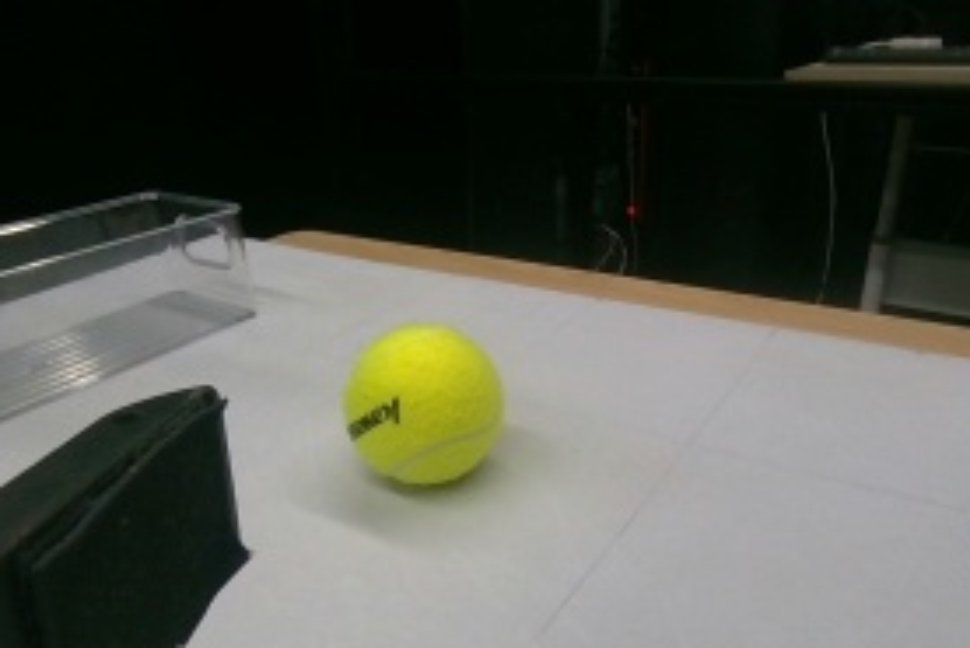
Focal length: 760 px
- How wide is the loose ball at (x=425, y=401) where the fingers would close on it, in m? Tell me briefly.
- From the image, the width of the loose ball at (x=425, y=401) is estimated at 0.062 m.
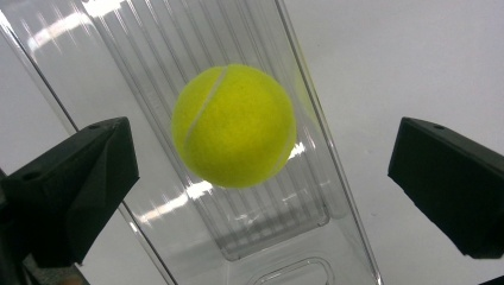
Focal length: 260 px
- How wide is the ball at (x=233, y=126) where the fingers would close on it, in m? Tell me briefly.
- From the image, the width of the ball at (x=233, y=126) is estimated at 0.062 m.
